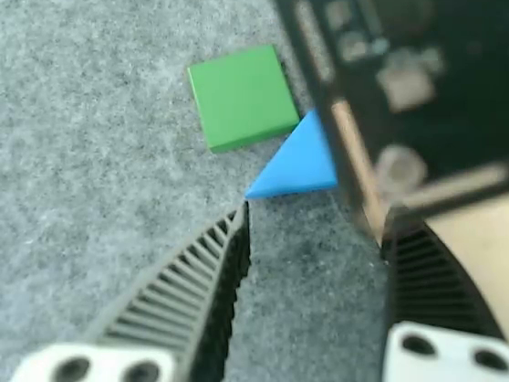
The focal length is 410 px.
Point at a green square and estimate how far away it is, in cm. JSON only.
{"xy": [240, 89], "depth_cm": 14.1}
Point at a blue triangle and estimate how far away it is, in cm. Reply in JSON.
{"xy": [301, 167], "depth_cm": 13.0}
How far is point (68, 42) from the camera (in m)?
0.152
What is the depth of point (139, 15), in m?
0.156
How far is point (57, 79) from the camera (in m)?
0.148
